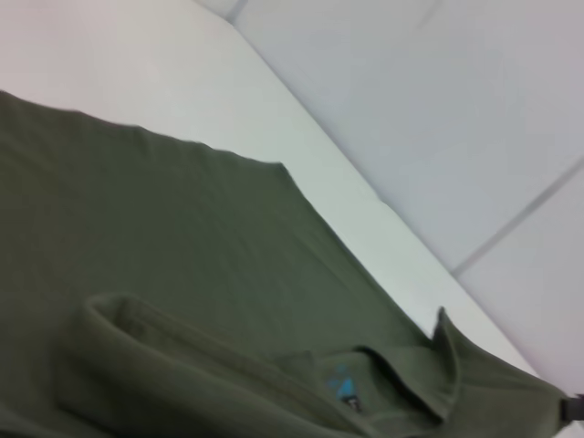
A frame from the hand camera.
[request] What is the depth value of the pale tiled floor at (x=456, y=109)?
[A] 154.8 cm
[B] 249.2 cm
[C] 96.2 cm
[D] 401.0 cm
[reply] C
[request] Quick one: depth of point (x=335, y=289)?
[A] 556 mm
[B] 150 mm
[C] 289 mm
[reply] A
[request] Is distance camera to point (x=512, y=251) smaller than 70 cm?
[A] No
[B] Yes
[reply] A
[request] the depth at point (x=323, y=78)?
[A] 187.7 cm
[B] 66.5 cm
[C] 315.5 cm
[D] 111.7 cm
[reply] D
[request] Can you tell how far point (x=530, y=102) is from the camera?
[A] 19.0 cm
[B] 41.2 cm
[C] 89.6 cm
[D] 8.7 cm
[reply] C
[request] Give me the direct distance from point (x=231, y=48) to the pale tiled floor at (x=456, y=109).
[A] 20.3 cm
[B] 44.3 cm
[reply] B
